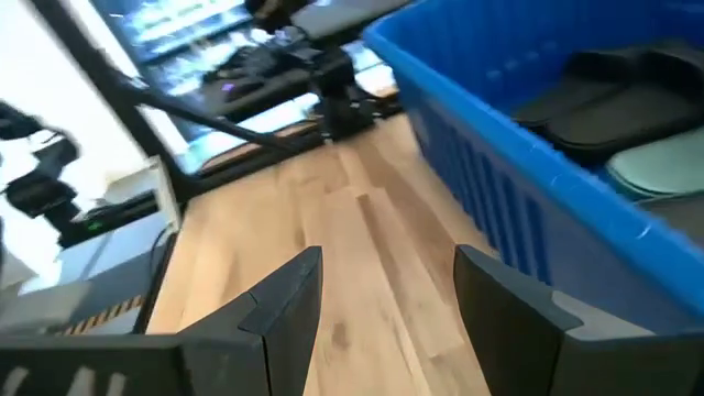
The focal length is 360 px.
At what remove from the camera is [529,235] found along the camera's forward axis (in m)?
0.27

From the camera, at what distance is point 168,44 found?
3144 millimetres

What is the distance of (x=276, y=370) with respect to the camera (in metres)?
0.07

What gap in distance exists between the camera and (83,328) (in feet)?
1.72

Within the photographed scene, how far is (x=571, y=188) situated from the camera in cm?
15.2

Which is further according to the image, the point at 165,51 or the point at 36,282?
the point at 165,51

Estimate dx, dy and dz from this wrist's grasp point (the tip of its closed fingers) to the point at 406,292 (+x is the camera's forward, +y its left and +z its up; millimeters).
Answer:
(281, -47, -83)

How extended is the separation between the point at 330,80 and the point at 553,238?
538mm

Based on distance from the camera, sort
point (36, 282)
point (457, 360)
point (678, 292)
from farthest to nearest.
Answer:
point (36, 282) → point (457, 360) → point (678, 292)

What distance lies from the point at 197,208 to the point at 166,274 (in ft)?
0.59

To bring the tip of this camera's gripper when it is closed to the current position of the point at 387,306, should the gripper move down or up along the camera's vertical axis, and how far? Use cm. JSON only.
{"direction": "down", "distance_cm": 9.7}

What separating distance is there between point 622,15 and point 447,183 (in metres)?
0.40

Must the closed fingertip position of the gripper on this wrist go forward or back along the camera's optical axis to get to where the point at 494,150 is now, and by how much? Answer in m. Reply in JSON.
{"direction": "forward", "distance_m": 0.101}

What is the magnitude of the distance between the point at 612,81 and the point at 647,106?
0.08 m

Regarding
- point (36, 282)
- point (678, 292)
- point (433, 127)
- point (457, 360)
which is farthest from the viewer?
point (36, 282)

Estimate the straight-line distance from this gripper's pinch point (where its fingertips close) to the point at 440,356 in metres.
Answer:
0.26

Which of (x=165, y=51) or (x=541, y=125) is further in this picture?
(x=165, y=51)

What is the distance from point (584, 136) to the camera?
0.42 meters

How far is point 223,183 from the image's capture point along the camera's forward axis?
0.76 meters

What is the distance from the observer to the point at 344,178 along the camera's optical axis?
615 millimetres

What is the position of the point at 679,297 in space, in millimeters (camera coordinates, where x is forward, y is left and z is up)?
(105, -97, -29)

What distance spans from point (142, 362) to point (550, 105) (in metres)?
0.58

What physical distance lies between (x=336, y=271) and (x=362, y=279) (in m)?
0.04

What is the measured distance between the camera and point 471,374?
0.30 m

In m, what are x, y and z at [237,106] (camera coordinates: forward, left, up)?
(1.008, 0.333, 0.266)

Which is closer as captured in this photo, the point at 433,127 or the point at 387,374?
the point at 387,374

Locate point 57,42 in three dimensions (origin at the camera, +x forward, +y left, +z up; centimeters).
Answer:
(55.4, 46.7, 24.8)
